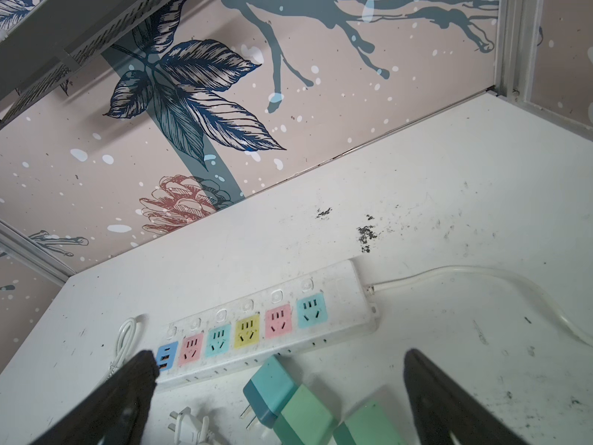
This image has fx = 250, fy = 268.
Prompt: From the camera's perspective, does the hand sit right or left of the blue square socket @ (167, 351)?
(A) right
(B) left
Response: A

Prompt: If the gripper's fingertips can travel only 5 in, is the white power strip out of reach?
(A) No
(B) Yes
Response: B

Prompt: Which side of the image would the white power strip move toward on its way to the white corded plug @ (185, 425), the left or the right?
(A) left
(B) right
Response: A

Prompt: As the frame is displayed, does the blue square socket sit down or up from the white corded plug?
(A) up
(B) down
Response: A

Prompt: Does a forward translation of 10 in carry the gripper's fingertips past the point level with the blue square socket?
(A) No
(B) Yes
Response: B

